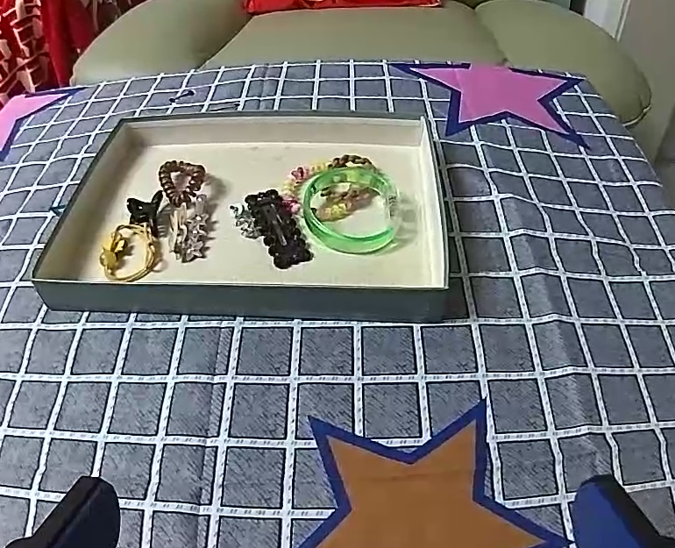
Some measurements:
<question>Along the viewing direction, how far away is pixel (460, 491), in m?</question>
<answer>Somewhere near 0.277 m.</answer>
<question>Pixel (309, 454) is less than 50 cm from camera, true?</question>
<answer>yes</answer>
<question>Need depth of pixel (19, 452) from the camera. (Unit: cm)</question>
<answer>It's about 28.8 cm away.</answer>
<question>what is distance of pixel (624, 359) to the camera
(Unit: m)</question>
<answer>About 0.335 m.</answer>
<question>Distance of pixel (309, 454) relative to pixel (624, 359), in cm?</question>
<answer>The distance is about 22.5 cm.</answer>
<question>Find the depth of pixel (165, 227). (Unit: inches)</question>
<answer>Maybe 16.4 in.</answer>
